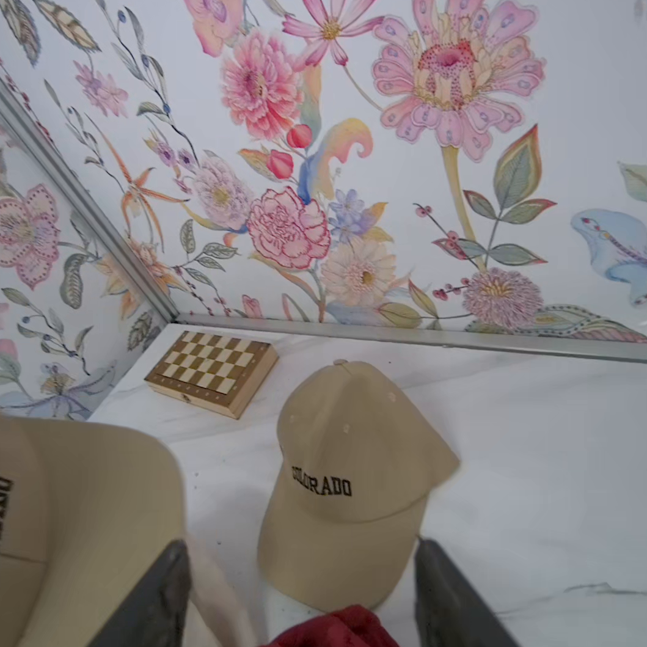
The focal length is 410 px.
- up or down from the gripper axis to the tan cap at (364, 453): down
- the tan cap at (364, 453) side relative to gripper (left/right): right
